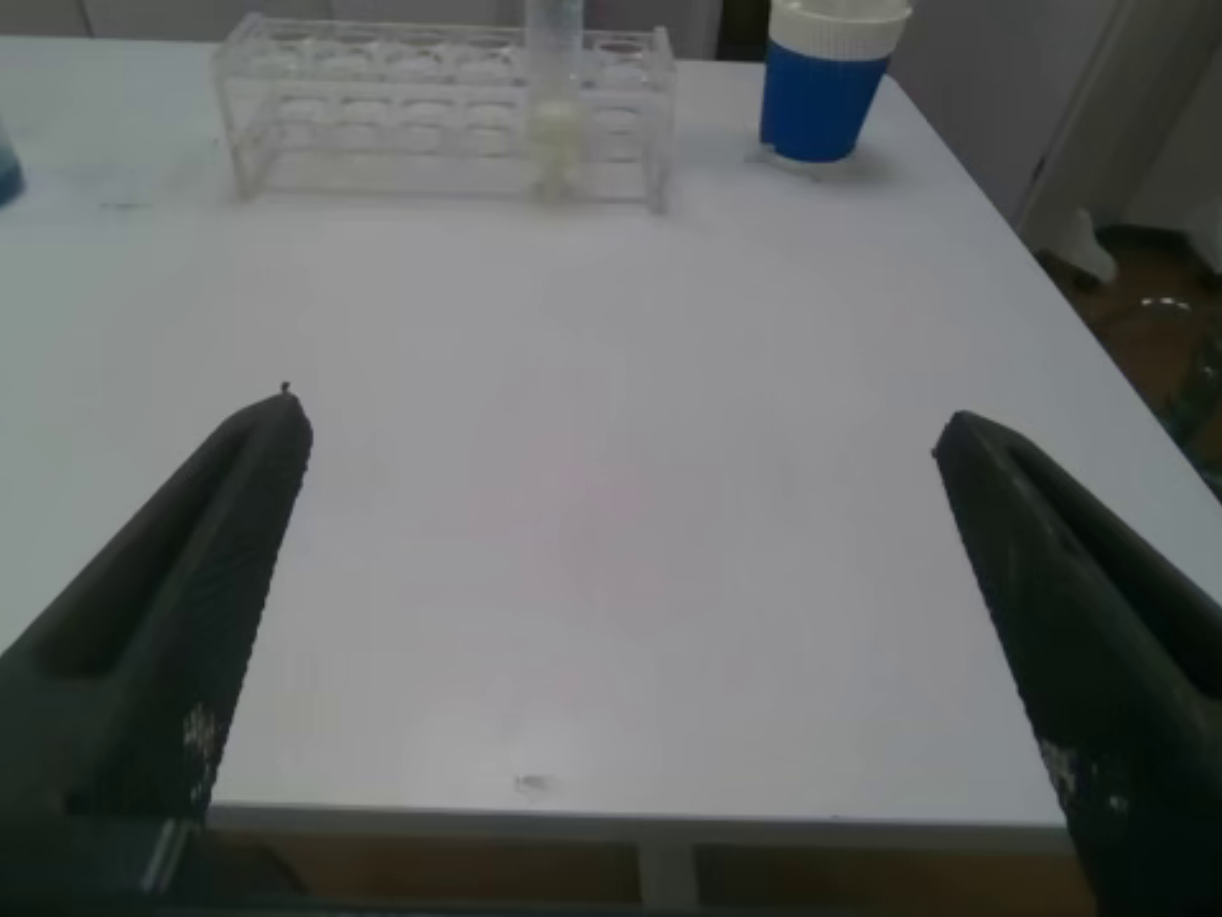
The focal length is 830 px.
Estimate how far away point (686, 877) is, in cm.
22.9
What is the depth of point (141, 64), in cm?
59.0
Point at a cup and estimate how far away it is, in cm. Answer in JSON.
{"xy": [833, 36], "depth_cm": 44.6}
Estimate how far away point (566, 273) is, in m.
0.41
